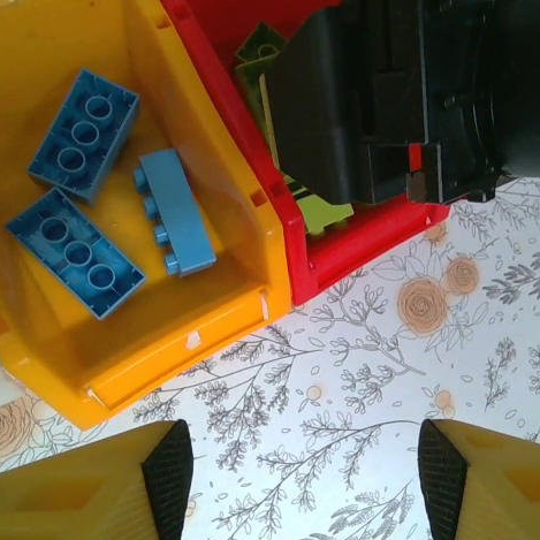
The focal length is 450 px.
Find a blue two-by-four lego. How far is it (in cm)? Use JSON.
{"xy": [53, 229], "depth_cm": 22.1}
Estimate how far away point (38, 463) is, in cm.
7.2
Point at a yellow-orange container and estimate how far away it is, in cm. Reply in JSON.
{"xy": [5, 60], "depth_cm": 19.9}
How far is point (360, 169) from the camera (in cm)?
14.6
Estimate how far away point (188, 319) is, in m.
0.221
